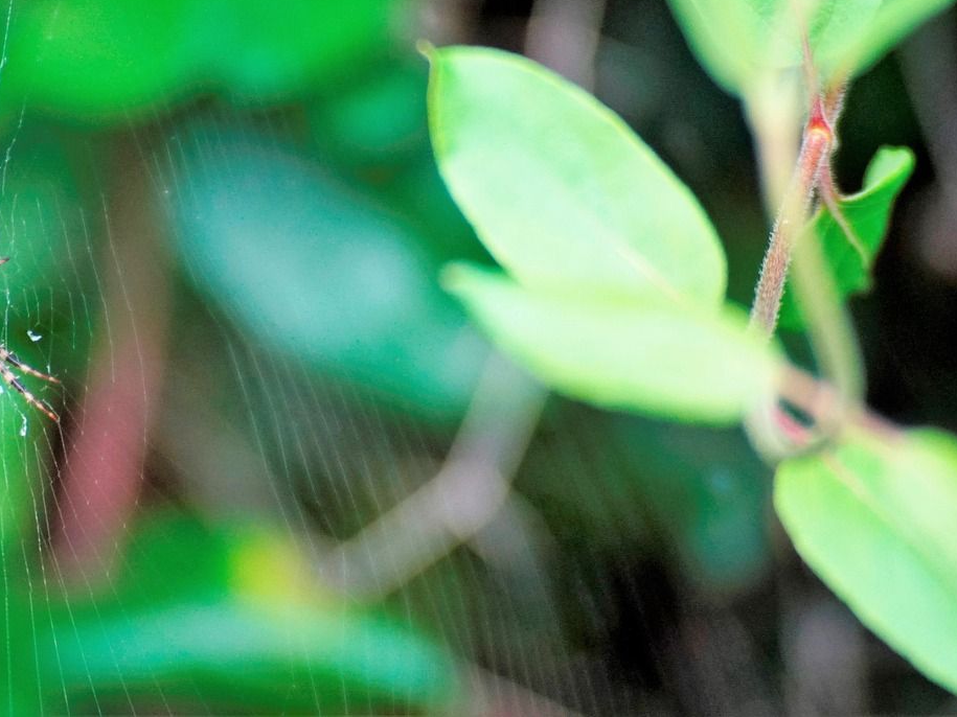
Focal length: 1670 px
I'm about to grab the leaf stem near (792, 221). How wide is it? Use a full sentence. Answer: The span of the leaf stem near (792, 221) from edge to edge is 0.1 inches.
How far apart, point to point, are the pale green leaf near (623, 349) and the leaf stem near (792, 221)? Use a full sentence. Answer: Between the pale green leaf near (623, 349) and the leaf stem near (792, 221), the distance is 1.1 inches.
